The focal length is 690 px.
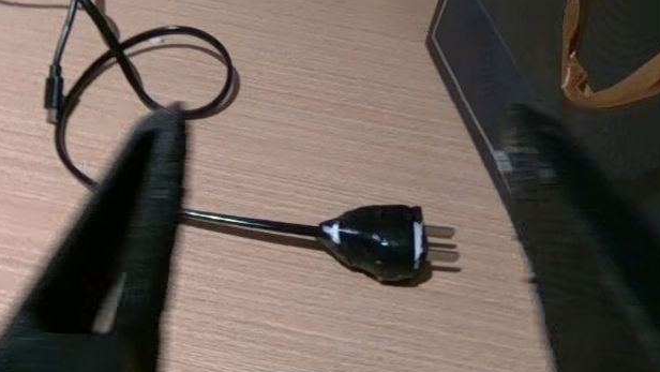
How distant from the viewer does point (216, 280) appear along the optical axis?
0.291 metres

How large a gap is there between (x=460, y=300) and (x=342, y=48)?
178mm

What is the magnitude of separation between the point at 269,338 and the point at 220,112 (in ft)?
0.435

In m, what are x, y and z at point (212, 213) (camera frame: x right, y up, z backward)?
(-0.053, -0.012, -0.307)

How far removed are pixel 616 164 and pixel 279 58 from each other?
0.669 ft

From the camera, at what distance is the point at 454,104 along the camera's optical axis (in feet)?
1.288

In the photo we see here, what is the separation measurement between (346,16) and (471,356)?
239 millimetres

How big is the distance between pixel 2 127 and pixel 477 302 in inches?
9.36

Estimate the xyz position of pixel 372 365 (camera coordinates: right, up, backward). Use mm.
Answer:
(16, -70, -279)

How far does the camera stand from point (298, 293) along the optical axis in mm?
295

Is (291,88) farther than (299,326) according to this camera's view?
Yes

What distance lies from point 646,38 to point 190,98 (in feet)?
0.724

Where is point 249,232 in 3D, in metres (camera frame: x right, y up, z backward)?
(-0.037, -0.020, -0.311)

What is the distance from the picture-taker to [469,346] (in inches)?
11.53

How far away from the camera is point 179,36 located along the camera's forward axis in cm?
39.7

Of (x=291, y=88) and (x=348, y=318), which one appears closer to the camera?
(x=348, y=318)

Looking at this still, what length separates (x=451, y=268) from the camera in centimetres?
31.9

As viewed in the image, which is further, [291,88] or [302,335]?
[291,88]

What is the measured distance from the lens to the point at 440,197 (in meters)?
0.346

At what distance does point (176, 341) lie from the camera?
0.270 m

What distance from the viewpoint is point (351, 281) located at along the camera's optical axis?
304mm
